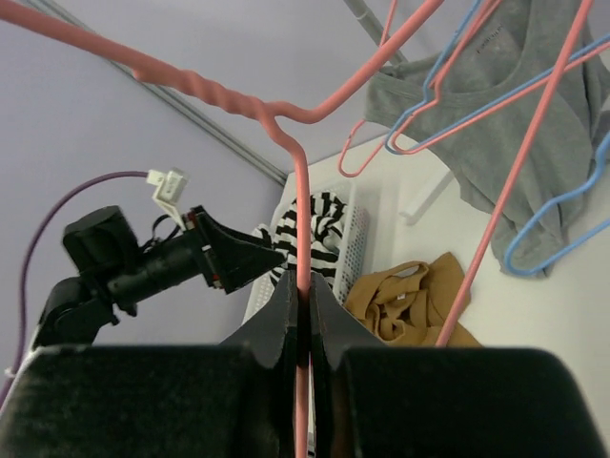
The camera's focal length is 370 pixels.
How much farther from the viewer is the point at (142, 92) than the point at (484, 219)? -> 0.326 meters
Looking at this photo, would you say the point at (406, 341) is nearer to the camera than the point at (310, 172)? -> Yes
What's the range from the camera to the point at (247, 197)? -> 1.152 meters
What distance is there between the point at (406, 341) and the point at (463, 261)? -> 0.169 meters
